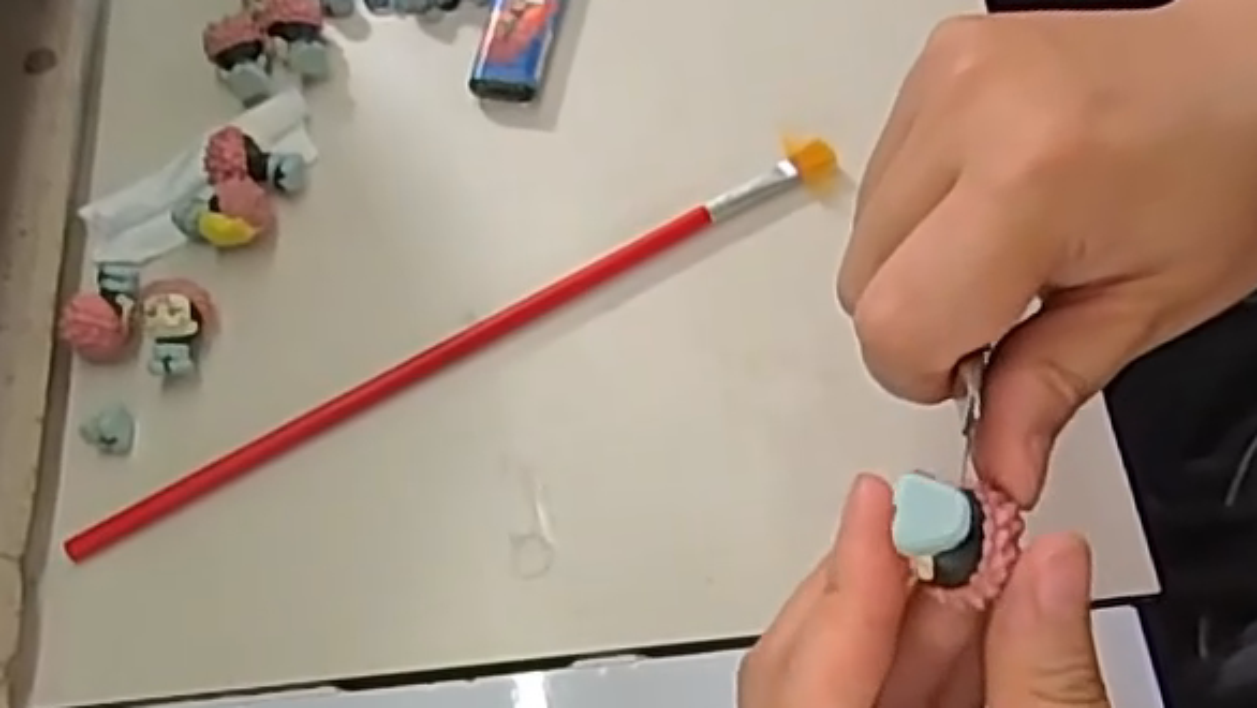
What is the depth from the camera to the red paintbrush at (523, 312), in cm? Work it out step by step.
Opposite edges: (67, 540), (834, 152)
Actual span across the view ≈ 25.1 cm
Span in pixels = √((834 − 67)² + (540 − 152)²) = 860 px
Focal length ≈ 1200 px
Distance = focal length × actual span / span in pixels = 1200 × 25.1 / 860 = 35.0 cm
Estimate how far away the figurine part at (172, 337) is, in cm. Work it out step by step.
Opposite edges: (173, 279), (173, 381)
Actual span across the view ≈ 3.0 cm
Span in pixels = 381 − 279 = 102 px
Distance = focal length × actual span / span in pixels = 1200 × 3.0 / 102 = 35.3 cm
